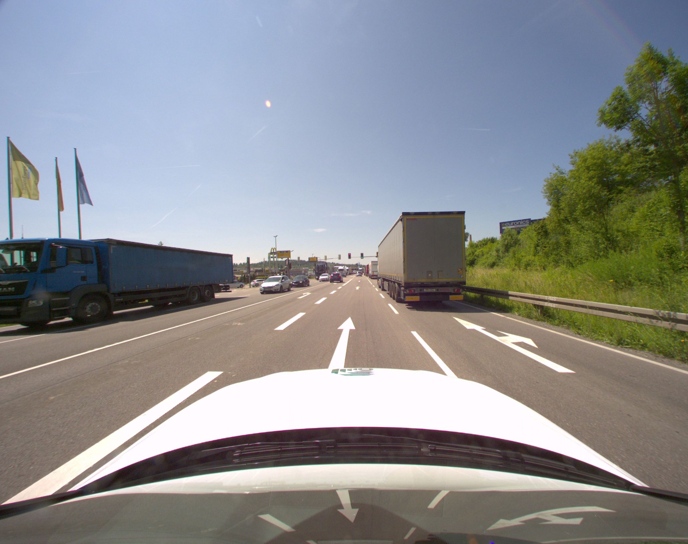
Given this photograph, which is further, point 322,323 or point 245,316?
point 245,316

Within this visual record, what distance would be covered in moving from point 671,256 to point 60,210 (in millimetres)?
37077

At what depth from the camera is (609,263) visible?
11.3 metres

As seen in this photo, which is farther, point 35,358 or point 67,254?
point 67,254

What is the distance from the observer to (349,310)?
10.6 metres

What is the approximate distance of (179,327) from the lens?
7570mm

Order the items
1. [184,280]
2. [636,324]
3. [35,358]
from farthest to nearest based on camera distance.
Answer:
[184,280] → [636,324] → [35,358]

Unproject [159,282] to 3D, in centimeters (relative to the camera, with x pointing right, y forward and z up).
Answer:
(-904, 1233, -56)

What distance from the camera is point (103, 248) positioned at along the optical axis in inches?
391

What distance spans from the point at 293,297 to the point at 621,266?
15795 mm

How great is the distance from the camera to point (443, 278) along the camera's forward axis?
10135mm

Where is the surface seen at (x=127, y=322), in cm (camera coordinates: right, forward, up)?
(-765, 888, -179)

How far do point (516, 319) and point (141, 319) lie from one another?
13.2 m

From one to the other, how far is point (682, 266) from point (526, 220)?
6767cm

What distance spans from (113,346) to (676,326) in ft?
36.0

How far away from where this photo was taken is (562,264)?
929 inches

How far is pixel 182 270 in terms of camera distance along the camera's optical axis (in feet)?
45.7

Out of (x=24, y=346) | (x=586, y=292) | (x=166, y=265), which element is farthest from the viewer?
(x=166, y=265)

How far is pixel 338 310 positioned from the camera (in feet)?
34.5

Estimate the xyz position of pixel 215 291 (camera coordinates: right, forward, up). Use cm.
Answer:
(-886, 1704, -137)

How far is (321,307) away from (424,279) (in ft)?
15.0

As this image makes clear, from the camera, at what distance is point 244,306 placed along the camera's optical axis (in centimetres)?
1237

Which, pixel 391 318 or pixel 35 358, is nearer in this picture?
pixel 35 358
